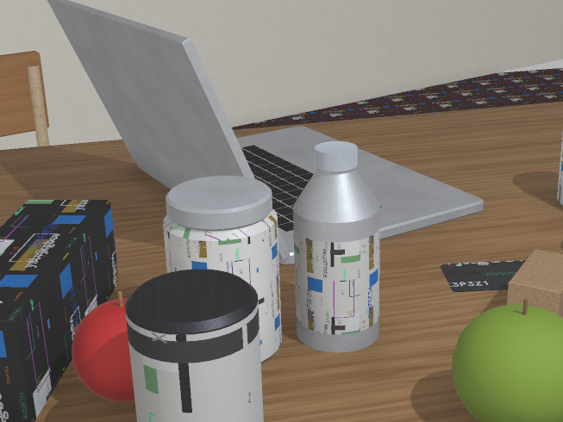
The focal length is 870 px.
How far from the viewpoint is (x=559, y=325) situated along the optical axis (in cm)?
51.3

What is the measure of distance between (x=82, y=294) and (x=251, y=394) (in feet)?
0.725

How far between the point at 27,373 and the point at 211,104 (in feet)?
0.835

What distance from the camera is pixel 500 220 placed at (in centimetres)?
85.7

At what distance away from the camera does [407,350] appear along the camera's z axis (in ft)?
2.070

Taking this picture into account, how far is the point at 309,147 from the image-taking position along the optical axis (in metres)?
1.067

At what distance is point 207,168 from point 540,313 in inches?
14.64

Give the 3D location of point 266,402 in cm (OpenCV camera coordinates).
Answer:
(-1.0, 12.7, 57.5)

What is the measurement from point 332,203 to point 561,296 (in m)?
0.179

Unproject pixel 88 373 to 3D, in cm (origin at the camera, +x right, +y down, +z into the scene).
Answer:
(-12.3, 10.4, 55.4)

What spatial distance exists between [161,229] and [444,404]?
0.389m

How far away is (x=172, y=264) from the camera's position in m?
0.593

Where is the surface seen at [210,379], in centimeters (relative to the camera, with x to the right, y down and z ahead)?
(-3.8, 9.0, 46.2)

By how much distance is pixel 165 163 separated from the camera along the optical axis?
0.923 m

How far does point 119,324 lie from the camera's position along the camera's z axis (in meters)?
0.554

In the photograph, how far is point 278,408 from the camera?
1.863 feet

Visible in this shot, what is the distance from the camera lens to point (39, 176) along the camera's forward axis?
1.035m
